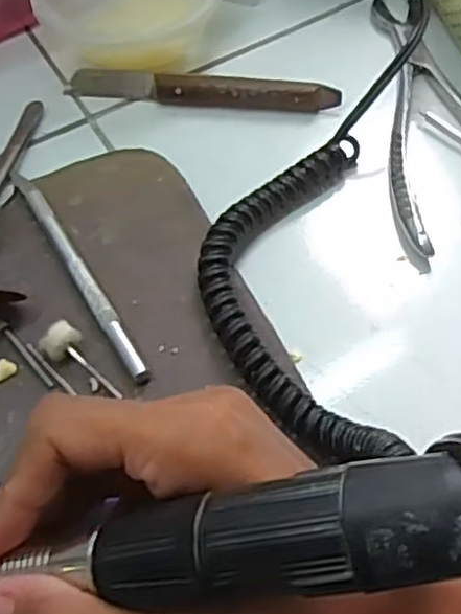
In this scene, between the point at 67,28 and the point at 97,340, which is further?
the point at 67,28

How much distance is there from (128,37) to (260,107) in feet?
0.28

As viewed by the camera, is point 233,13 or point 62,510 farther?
point 233,13

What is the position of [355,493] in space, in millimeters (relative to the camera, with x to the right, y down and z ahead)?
(30, 44, 176)

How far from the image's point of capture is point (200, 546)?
0.619ft

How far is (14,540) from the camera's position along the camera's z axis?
217 mm

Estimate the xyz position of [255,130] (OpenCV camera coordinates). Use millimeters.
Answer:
(14, -97, 384)

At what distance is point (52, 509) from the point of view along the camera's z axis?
0.786 feet

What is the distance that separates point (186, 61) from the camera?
409 millimetres

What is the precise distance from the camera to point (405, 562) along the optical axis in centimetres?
16.8

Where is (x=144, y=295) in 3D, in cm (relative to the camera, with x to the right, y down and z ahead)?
(-3.8, -0.6, 33.1)

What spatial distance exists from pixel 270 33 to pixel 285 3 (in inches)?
1.02

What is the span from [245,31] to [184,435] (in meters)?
0.30

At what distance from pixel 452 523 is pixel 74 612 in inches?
3.88

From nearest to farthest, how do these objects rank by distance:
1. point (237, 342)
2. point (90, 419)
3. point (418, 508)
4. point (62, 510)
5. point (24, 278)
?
point (418, 508)
point (90, 419)
point (62, 510)
point (237, 342)
point (24, 278)

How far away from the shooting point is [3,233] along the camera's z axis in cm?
35.8

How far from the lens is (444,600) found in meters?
0.22

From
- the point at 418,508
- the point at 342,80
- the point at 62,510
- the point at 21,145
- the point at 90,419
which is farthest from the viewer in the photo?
the point at 342,80

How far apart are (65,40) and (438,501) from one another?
0.33 meters

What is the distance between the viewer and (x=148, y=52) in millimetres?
401

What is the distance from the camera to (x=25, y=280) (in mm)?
343

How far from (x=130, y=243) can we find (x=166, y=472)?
16.1 cm

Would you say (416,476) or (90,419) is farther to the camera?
(90,419)
